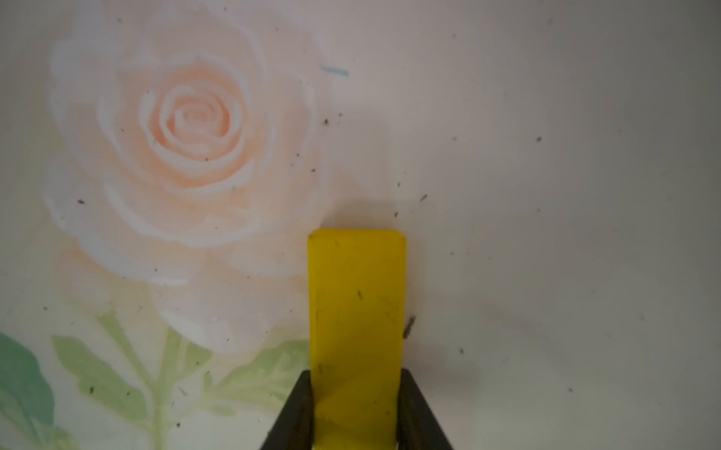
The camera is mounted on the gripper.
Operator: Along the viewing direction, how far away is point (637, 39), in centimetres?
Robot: about 8.1cm
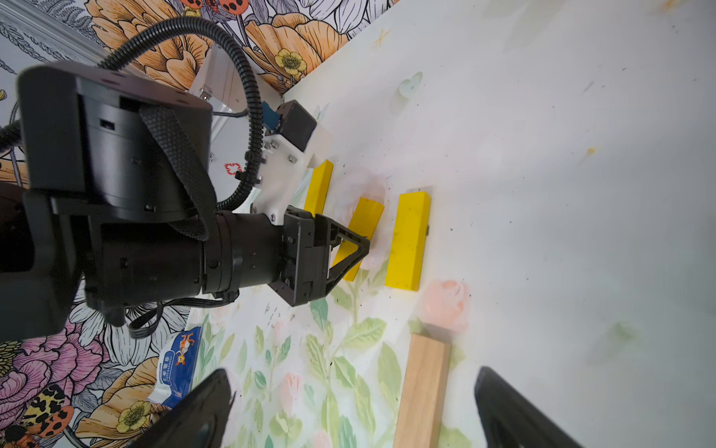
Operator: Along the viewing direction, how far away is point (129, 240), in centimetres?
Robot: about 14.7cm
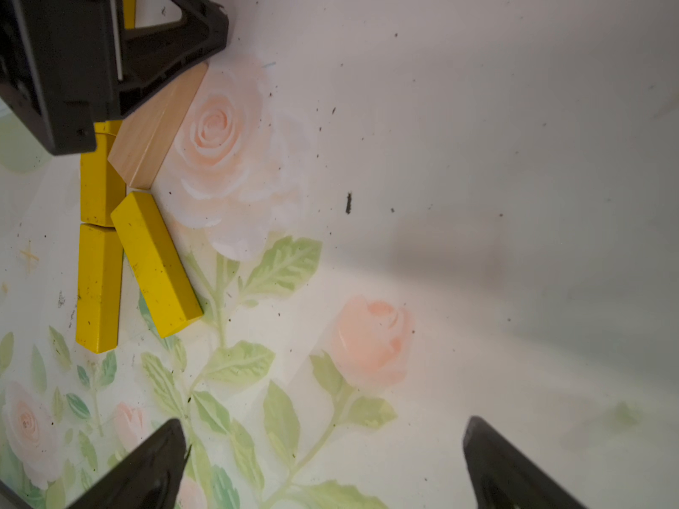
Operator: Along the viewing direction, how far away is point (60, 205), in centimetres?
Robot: about 24.1cm
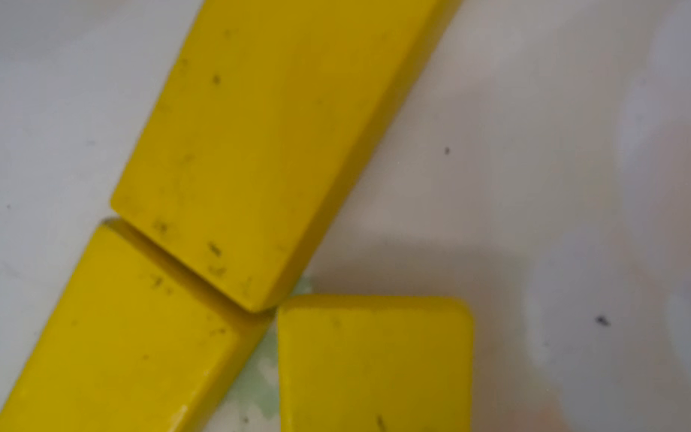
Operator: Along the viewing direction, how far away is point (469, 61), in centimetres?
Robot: about 8.9cm
